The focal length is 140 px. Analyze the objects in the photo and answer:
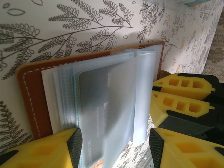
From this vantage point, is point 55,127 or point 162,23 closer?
point 55,127

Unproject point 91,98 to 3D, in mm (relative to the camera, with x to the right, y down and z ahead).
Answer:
(-15, 10, 91)

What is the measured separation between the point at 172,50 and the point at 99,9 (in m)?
0.16

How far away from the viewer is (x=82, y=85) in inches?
3.28

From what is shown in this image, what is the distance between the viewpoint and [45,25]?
0.07 m

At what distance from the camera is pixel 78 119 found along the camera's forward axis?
0.09m

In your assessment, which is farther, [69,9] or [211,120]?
[211,120]

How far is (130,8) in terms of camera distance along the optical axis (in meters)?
0.11

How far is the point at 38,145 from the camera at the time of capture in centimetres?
6.9

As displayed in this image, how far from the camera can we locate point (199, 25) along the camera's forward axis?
0.29m

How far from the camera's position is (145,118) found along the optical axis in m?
0.14

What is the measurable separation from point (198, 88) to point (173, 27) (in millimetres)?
95

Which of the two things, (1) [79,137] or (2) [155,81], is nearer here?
(1) [79,137]

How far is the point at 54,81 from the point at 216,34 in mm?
671

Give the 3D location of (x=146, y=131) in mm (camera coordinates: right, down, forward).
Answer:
(37, 52, 150)

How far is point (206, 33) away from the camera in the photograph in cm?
37.0

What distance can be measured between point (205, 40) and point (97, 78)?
0.43 meters
